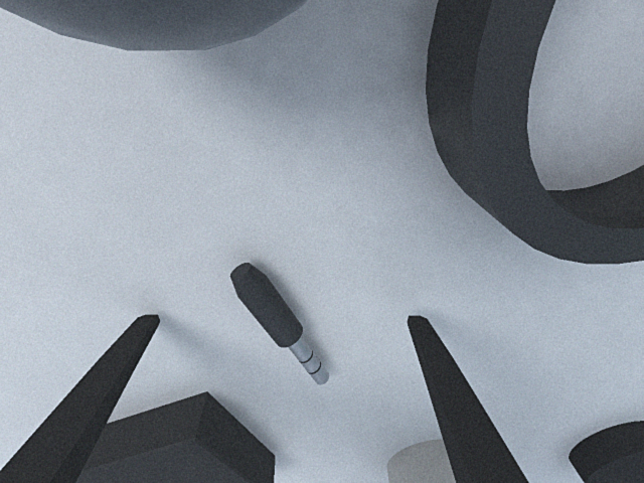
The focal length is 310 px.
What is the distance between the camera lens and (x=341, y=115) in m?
0.079

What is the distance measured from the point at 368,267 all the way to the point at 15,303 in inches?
4.68

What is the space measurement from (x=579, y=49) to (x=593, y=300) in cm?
9.5

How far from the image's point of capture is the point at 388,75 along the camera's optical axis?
7.5 centimetres

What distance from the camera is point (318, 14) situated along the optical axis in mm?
68

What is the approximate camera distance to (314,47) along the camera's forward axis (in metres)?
0.071

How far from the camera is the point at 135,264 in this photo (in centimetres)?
9.8

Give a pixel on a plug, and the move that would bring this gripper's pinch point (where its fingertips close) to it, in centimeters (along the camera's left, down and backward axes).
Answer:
[276, 317], offset (0.2, -0.3, 0.9)

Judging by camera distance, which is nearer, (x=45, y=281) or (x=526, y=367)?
(x=45, y=281)

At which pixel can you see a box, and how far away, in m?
(179, 448), 0.120 m

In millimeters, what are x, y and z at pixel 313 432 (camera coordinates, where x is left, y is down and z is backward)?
(4, 98, -159)

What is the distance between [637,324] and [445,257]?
10.0 cm

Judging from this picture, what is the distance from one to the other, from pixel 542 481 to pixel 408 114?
273 mm

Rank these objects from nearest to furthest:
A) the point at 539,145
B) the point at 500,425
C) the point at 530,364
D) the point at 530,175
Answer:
1. the point at 530,175
2. the point at 539,145
3. the point at 530,364
4. the point at 500,425

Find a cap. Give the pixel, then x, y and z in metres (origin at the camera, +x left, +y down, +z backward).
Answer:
(611, 455), at (-0.160, 0.118, -0.171)

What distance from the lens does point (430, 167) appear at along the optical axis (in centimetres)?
8.8

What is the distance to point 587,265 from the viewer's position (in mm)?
112

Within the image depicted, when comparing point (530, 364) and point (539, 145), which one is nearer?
point (539, 145)

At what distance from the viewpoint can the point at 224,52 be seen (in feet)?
0.230

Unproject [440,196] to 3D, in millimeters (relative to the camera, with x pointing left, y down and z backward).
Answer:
(-36, -13, -93)
